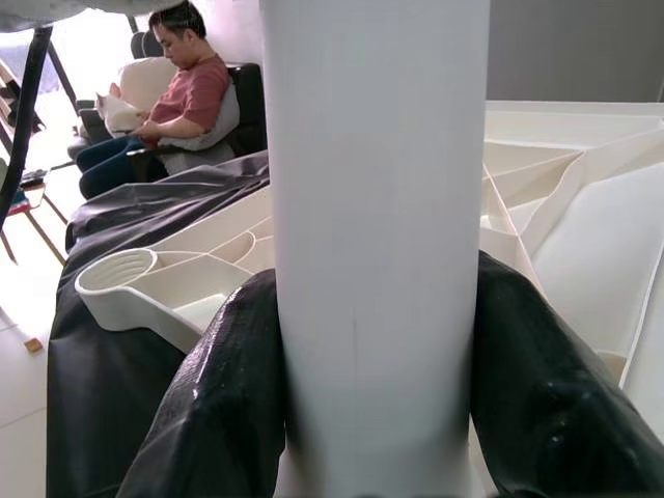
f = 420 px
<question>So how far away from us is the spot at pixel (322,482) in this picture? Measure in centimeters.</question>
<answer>It's about 7.3 centimeters away.</answer>
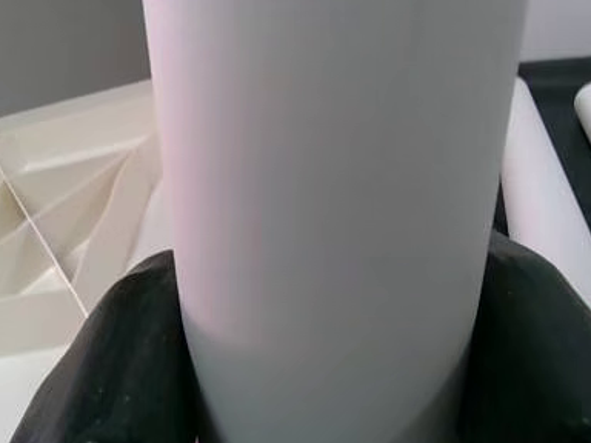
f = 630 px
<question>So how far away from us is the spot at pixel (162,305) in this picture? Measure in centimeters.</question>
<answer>It's about 6.9 centimeters away.</answer>
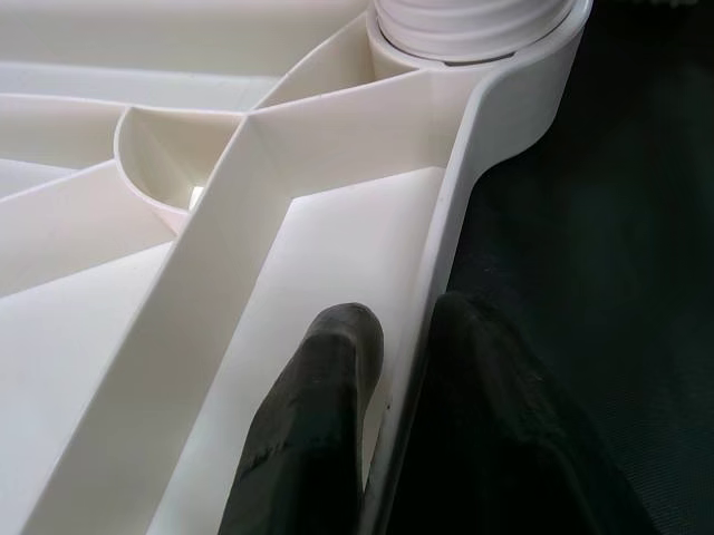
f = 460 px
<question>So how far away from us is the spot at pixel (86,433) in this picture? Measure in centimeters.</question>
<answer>It's about 9.6 centimeters away.</answer>
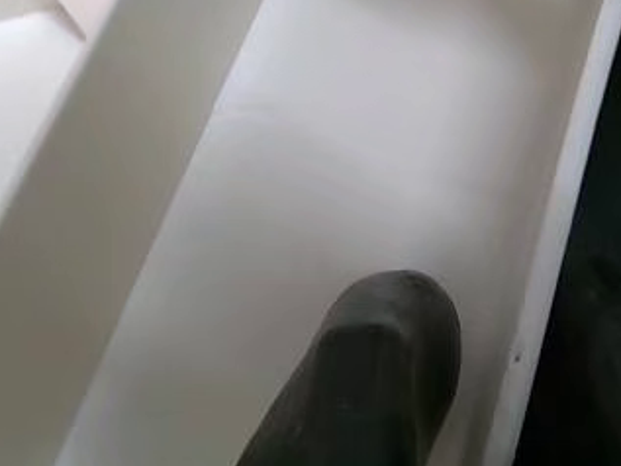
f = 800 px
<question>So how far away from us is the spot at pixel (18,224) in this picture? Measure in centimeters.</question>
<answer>It's about 10.6 centimeters away.</answer>
